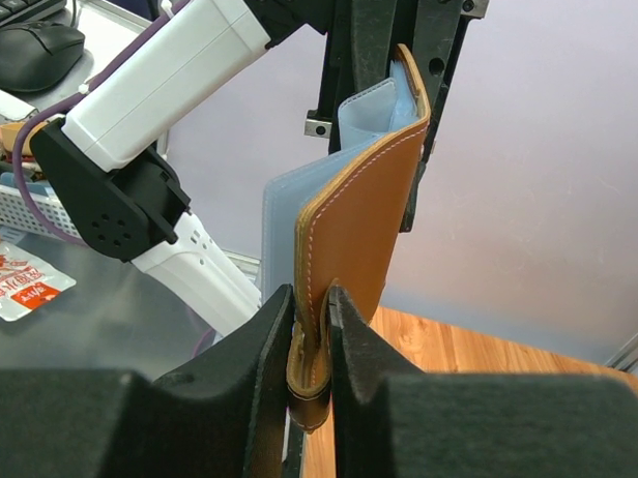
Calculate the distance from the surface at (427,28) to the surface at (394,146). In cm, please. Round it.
11cm
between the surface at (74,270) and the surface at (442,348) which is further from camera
the surface at (442,348)
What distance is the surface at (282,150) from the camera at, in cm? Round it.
71cm
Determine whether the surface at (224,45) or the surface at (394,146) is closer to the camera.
the surface at (394,146)
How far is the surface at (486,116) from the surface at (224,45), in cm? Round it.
48cm
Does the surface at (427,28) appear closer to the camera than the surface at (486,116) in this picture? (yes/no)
yes
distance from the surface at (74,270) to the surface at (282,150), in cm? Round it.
37cm
